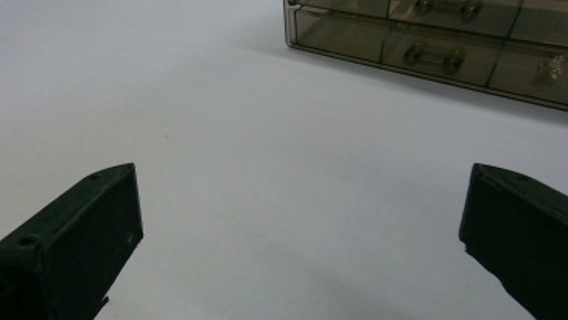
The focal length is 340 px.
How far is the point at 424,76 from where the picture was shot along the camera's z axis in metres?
0.238

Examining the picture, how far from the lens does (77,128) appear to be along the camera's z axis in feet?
0.780

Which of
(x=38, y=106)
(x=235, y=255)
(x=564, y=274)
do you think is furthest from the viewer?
(x=38, y=106)

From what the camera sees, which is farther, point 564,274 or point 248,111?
point 248,111

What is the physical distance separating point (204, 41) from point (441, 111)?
211mm

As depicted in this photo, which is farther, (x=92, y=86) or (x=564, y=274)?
(x=92, y=86)

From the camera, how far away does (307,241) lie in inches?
6.42

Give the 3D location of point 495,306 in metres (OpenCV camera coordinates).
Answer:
(0.084, 0.058, 0.138)

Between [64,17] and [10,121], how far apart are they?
199 mm

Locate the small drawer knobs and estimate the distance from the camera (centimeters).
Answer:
[431, 58], 22.7 centimeters

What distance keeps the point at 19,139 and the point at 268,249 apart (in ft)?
0.682

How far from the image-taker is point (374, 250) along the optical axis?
0.517ft

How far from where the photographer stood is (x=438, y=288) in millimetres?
144

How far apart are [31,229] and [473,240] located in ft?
0.331

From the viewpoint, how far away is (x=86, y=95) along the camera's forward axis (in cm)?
26.5

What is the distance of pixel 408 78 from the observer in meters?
0.243

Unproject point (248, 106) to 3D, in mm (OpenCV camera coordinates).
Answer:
(-25, -38, 237)

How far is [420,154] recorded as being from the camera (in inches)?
7.64
